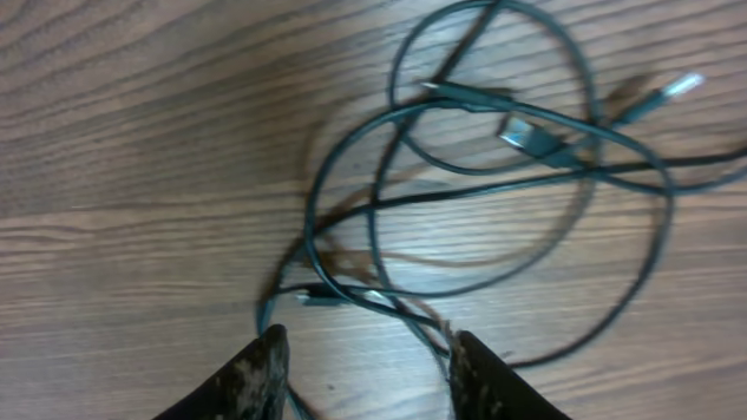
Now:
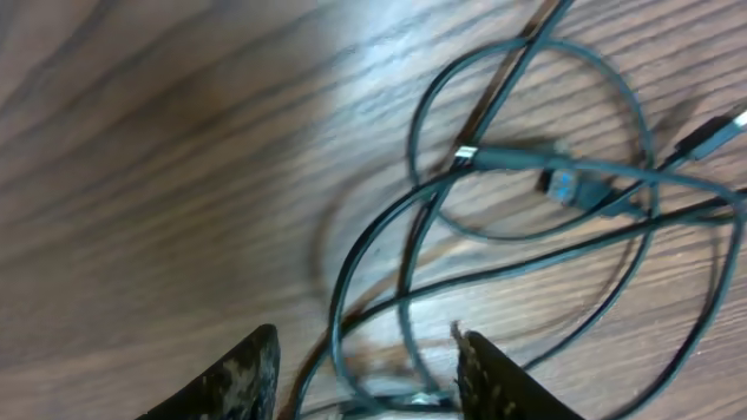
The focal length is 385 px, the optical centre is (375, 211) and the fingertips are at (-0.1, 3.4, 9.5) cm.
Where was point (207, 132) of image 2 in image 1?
[229, 44]
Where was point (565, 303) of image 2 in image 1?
[515, 242]
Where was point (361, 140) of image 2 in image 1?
[352, 69]
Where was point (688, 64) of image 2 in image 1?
[642, 42]
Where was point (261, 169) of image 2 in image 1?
[270, 80]
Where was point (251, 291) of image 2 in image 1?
[250, 182]
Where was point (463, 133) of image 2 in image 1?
[436, 76]
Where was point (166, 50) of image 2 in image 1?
out of view
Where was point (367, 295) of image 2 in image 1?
[344, 202]
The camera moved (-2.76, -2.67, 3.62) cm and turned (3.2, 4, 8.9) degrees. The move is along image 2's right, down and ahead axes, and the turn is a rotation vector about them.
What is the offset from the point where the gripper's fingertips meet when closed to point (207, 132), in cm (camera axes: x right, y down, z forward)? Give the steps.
Same point in image 1: (229, 44)
Lens distortion: small
Without the rotation = (229, 44) rotated by (-3.2, -4, -8.9) degrees = (178, 91)
Shift in y = 91 - 132 = -41 px
Pixels from centre = 91 - 211 = -120 px
Depth = (focal length × move down - pixels from centre × move ahead) / shift = (385 × (-2.67) - (-120) × 3.62) / (-41) = (-1027.95 - (-434.4)) / (-41) = -593.55 / (-41) = 14.5 cm
Right of the camera = (x - centre x) × depth / focal length = (207 - 375) × 14.5 / 385 = -6.3 cm
Down from the camera = (y - centre y) × depth / focal length = (132 - 211) × 14.5 / 385 = -3.0 cm
Offset = (right, down, depth) - fingertips = (-6.3, -3.0, 14.5) - (-0.1, 3.4, 9.5) = (-6.2, -6.4, 5.0) cm
Between the fingers? no
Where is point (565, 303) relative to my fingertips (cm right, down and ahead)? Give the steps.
Same point in image 1: (515, 242)
Lens distortion: small
Without the rotation = (515, 242) rotated by (-3.2, -4, -8.9) degrees = (491, 243)
Shift in x = 491 - 565 = -74 px
Pixels from centre = 491 - 375 = 116 px
Depth = (focal length × move right - pixels from centre × move ahead) / shift = (385 × (-2.76) - 116 × 3.62) / (-74) = (-1062.6 - 419.92) / (-74) = -1482.52 / (-74) = 20.0 cm
Right of the camera = (x - centre x) × depth / focal length = (565 - 375) × 20.0 / 385 = 9.9 cm
Down from the camera = (y - centre y) × depth / focal length = (303 - 211) × 20.0 / 385 = 4.8 cm
Offset = (right, down, depth) - fingertips = (9.9, 4.8, 20.0) - (-0.1, 3.4, 9.5) = (10.0, 1.4, 10.5) cm
Between the fingers? no
